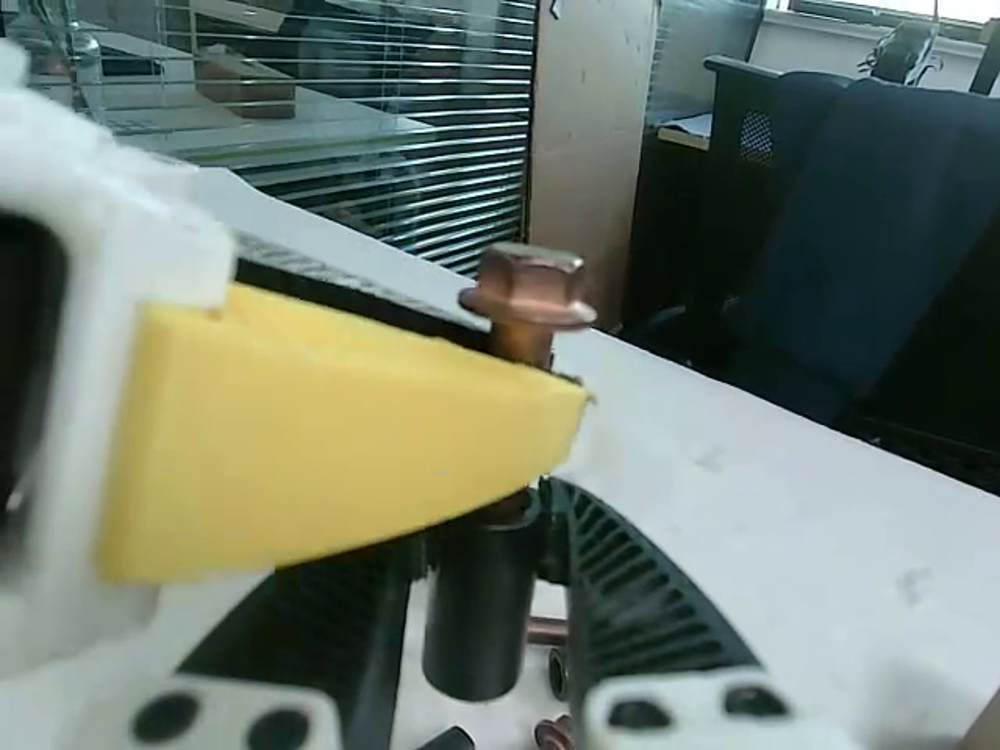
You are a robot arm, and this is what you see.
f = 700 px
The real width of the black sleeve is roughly 0.017m.
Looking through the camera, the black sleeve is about 0.117m away.
